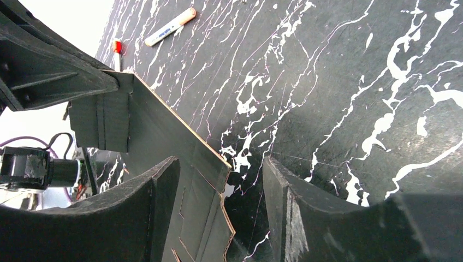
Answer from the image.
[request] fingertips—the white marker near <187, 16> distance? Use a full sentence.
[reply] The Euclidean distance from the gripper fingertips to the white marker near <187, 16> is 257 mm.
